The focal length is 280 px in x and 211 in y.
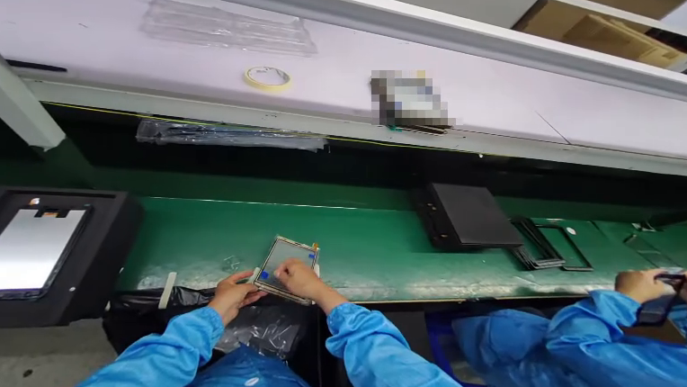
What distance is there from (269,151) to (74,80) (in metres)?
0.641

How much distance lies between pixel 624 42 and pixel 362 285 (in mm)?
2124

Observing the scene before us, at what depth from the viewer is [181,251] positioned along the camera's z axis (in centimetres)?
71.8

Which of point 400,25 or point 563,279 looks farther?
point 563,279

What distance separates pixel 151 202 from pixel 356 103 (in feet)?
2.517

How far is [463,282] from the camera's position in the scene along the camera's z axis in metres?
0.939

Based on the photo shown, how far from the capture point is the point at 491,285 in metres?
0.973

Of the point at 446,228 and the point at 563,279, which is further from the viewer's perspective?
the point at 563,279

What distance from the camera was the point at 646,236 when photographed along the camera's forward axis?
1.508 metres

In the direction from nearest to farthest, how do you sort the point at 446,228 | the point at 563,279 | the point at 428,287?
1. the point at 428,287
2. the point at 446,228
3. the point at 563,279

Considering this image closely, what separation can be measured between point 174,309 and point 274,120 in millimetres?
607

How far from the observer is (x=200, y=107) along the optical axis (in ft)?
1.399

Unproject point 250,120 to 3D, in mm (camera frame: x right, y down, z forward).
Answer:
(-160, -167, 447)

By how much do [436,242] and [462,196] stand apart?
0.213 meters

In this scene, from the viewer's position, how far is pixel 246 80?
1.556ft

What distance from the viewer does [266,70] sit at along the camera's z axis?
0.506m

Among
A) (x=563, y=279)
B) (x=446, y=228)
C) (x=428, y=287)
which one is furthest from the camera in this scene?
(x=563, y=279)

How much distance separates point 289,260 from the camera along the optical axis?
2.002 ft

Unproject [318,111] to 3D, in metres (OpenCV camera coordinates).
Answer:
(-0.047, -0.198, 0.486)

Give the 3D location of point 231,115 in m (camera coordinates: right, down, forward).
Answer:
(-0.192, -0.177, 0.440)

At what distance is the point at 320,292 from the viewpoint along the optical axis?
1.736ft

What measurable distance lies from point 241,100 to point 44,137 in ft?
1.145

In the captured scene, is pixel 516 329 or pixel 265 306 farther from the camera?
pixel 516 329
